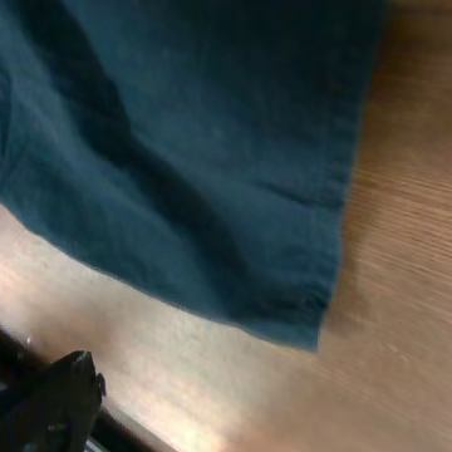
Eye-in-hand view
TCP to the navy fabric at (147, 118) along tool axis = 13.5 centimeters
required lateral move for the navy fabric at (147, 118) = Left
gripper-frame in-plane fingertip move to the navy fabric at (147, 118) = 7.1 centimeters to the left; 3.5 centimeters up
